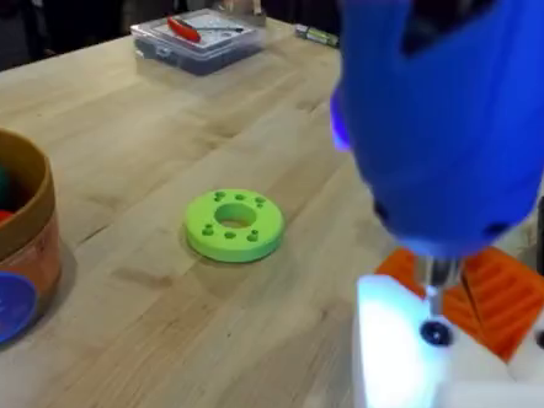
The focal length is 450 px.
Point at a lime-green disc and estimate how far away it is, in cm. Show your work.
Position in the image: (234, 223)
Endpoints: (186, 226), (283, 226)
Span in pixels = 283 − 186 = 97 px
Physical span ≈ 8.4 cm
Depth = focal length × physical span ÷ span in pixels = 450 × 8.4 ÷ 97 = 39.0 cm
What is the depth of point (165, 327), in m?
0.33
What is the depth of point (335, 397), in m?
0.31
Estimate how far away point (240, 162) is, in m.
0.52
